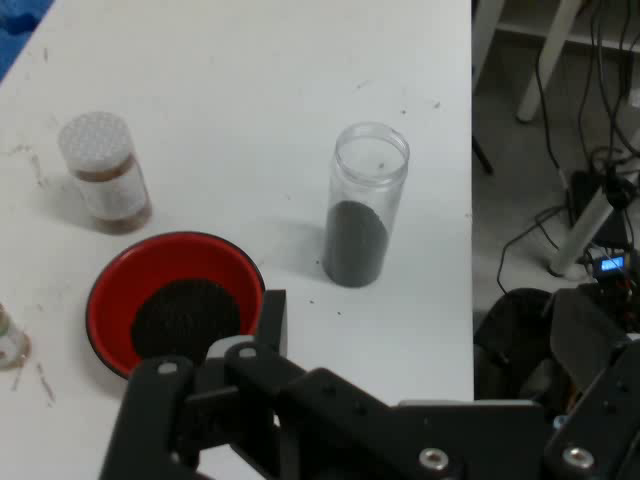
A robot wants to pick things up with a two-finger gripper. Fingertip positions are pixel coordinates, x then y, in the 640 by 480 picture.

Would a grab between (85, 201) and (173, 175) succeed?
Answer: No

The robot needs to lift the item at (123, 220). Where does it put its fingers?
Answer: [[56, 171], [145, 146]]

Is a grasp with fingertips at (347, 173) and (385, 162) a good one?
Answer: No

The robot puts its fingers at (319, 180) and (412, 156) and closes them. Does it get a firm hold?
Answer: Yes

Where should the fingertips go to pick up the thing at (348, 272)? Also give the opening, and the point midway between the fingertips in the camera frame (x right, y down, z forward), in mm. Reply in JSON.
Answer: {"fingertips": [[320, 164], [417, 180]], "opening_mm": 84, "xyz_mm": [41, -58, 520]}

